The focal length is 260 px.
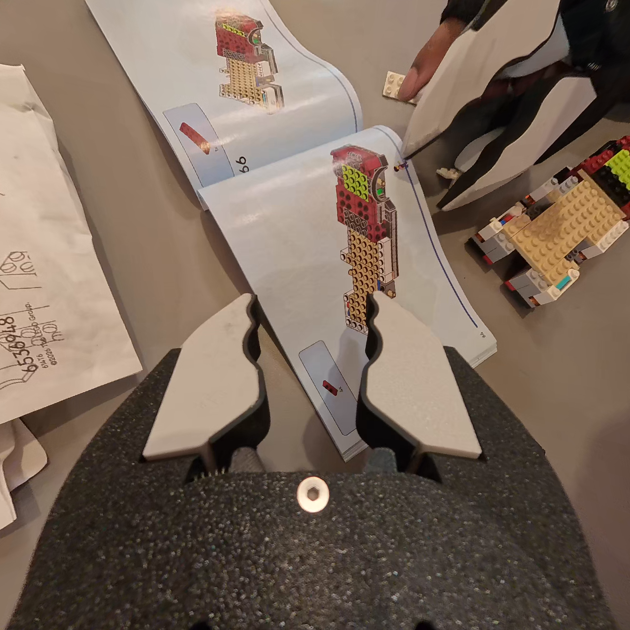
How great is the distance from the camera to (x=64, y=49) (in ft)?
0.590

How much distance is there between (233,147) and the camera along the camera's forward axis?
15.9 centimetres

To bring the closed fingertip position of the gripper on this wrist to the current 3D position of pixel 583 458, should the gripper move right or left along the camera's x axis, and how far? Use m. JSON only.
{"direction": "right", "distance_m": 0.175}

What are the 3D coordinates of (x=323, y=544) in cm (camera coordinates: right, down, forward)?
(0.1, 3.8, 4.3)

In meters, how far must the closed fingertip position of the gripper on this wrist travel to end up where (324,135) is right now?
0.117

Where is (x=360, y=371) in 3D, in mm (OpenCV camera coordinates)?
(27, 34, 159)

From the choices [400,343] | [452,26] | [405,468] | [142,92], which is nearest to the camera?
[405,468]

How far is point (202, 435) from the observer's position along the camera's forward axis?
0.208 ft

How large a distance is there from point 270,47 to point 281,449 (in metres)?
0.286

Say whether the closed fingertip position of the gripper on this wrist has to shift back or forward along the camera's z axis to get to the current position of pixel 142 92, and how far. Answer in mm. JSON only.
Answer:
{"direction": "forward", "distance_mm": 27}

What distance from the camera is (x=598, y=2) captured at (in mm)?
126

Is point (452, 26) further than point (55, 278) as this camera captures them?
Yes

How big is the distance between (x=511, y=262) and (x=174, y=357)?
0.757 ft

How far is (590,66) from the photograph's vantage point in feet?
0.472

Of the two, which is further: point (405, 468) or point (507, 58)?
point (507, 58)

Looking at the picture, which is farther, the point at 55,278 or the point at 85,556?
the point at 55,278

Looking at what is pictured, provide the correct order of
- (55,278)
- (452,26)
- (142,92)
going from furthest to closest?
(142,92) → (452,26) → (55,278)

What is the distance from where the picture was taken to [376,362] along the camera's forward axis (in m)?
0.084

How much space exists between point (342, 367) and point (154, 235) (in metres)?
0.139

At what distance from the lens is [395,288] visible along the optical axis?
170mm

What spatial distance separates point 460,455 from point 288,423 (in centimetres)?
10.4

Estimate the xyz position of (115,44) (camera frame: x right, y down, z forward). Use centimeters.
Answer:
(-13.8, -18.7, 18.3)

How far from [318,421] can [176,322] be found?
99mm

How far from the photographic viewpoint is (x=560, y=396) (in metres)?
0.180

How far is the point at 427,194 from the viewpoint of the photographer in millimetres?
202

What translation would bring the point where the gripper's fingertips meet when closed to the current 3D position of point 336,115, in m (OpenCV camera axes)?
(0.016, -0.125, 0.035)

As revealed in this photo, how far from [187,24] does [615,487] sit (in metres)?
0.438
